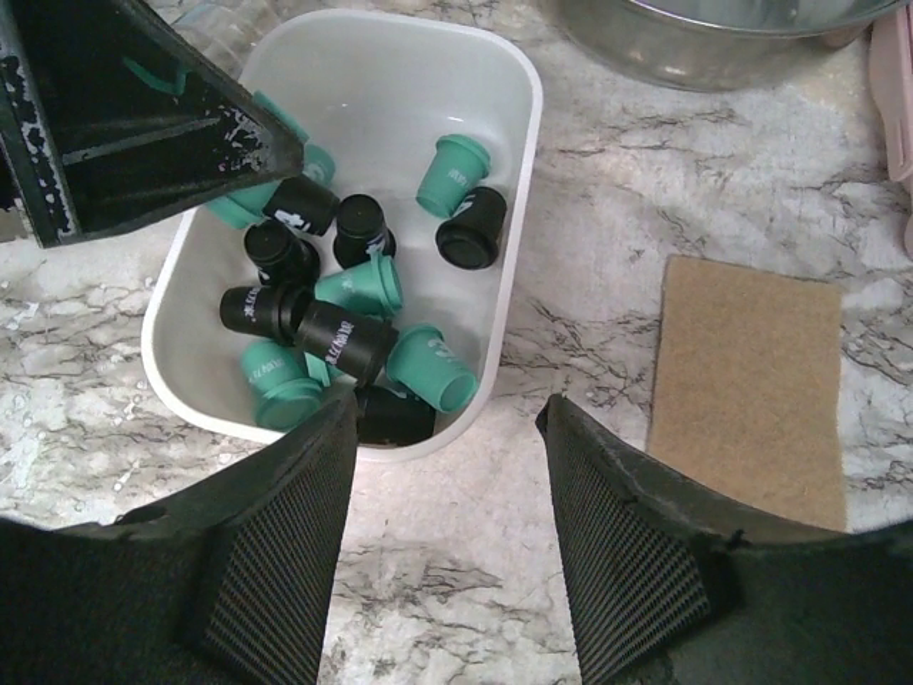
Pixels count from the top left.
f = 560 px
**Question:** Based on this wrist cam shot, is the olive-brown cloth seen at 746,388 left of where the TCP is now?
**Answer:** No.

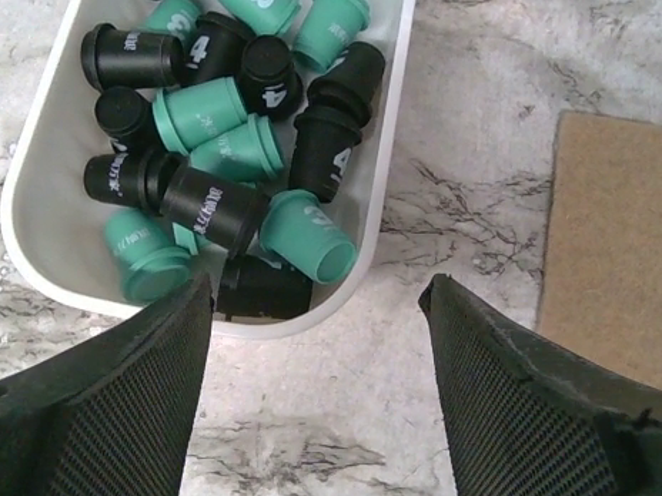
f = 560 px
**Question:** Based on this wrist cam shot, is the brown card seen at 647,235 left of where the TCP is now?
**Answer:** No.

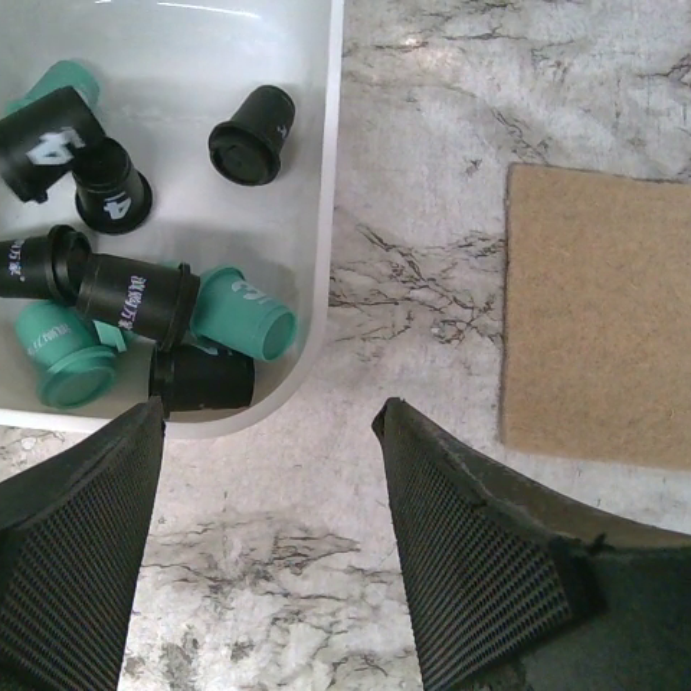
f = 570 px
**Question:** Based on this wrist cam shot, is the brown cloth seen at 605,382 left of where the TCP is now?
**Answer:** No.

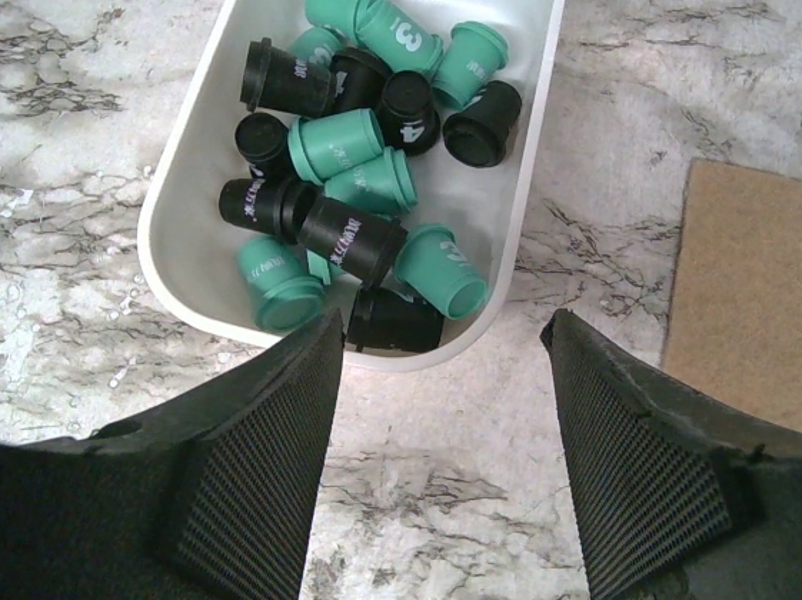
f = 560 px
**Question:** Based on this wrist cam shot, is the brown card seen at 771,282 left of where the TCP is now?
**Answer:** No.

